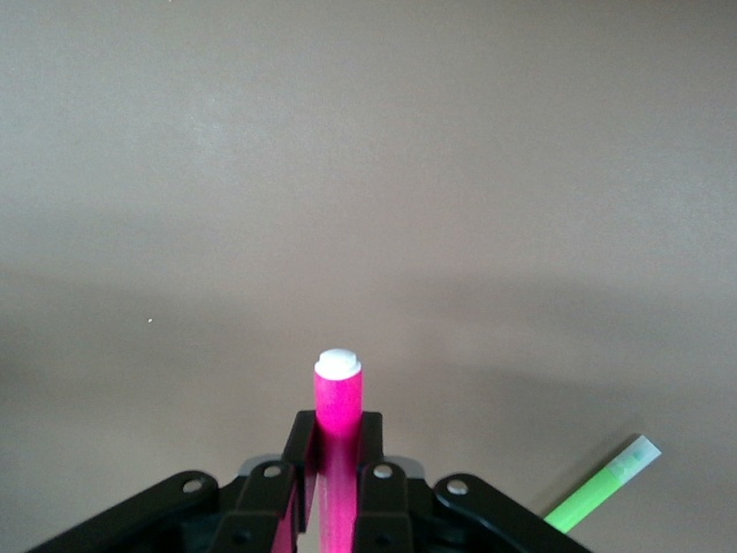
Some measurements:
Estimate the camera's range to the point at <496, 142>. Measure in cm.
28.8 cm
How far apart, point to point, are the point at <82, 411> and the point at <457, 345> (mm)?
293 mm
